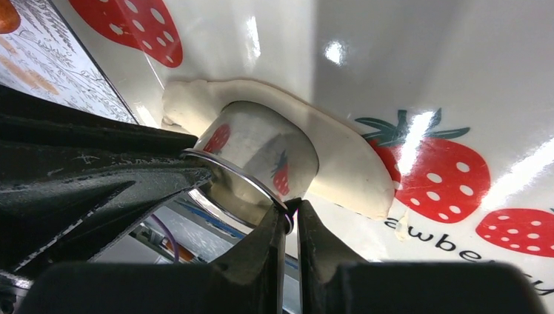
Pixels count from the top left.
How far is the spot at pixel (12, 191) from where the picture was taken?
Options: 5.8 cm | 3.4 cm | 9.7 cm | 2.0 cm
9.7 cm

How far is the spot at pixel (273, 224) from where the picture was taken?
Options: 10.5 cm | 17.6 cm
10.5 cm

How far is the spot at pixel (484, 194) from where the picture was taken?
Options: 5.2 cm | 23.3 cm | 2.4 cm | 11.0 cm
11.0 cm

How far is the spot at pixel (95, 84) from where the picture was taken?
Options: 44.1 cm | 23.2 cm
23.2 cm

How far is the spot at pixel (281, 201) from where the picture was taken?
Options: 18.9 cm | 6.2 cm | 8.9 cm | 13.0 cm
13.0 cm

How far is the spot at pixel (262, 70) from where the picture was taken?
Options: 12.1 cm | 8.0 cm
12.1 cm

